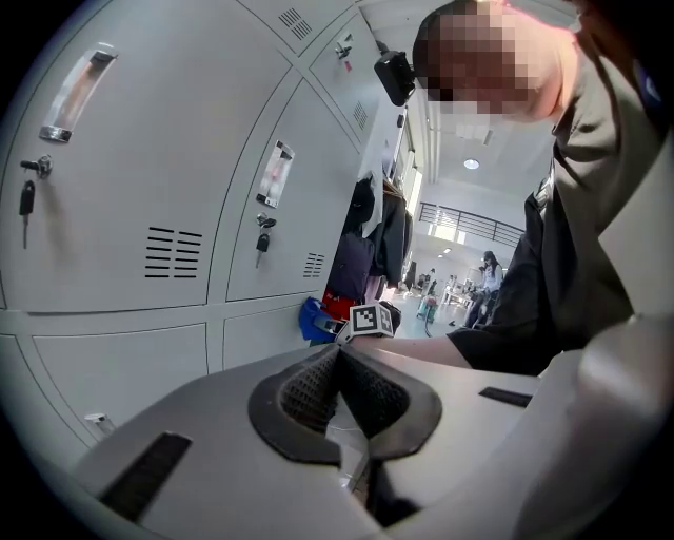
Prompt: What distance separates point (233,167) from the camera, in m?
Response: Maybe 0.170 metres.

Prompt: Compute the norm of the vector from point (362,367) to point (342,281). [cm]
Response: It comes to 75.3 centimetres.

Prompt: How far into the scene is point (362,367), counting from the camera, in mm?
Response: It's roughly 82 millimetres from the lens.

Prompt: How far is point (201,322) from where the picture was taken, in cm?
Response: It's 19.2 centimetres away.

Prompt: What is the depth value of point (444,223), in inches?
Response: 170.7 inches.

